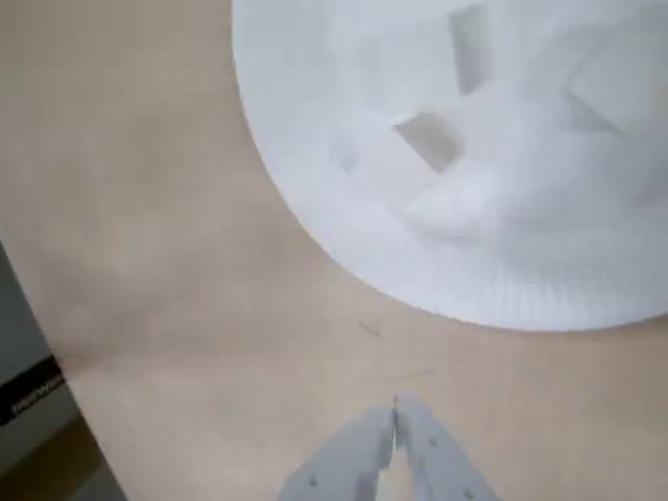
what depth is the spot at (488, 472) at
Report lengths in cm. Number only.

19.5

